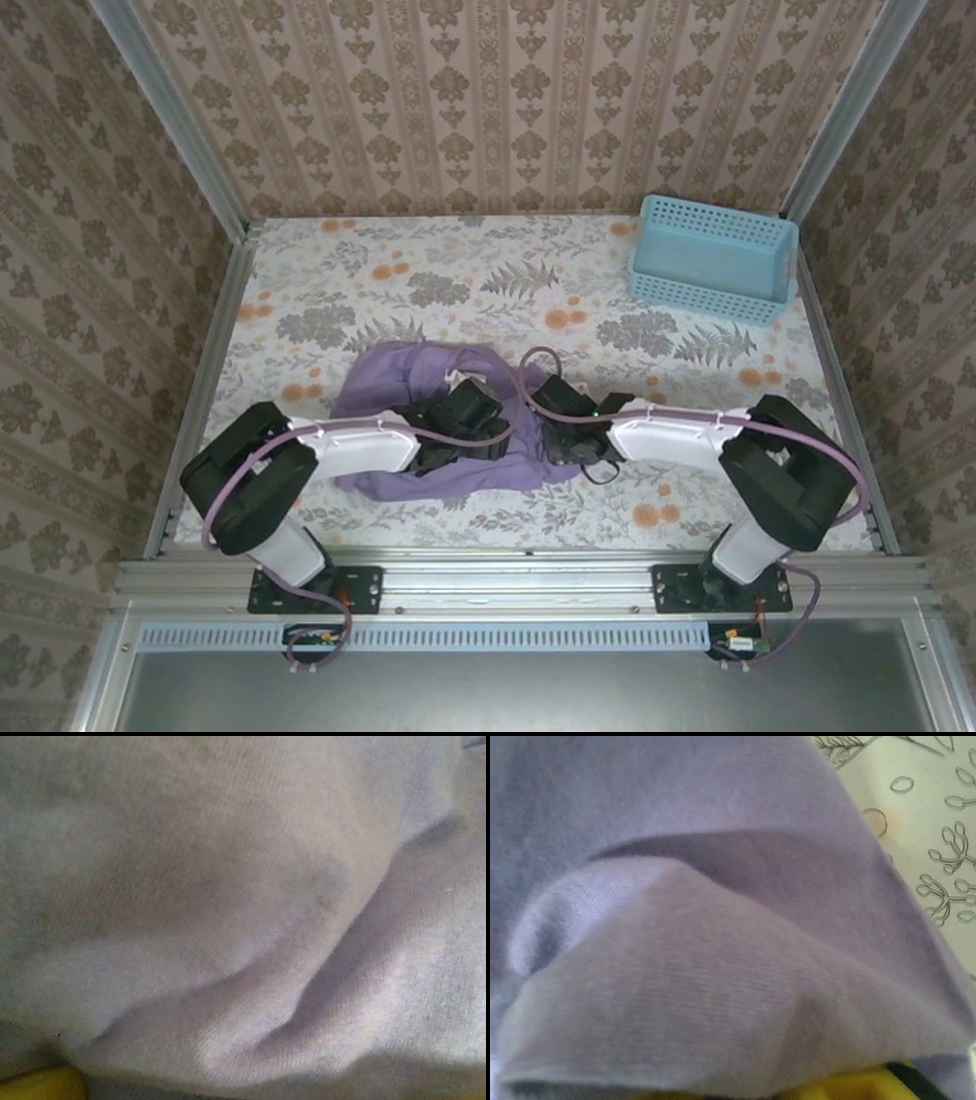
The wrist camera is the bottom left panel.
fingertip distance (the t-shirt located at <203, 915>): 5 centimeters.
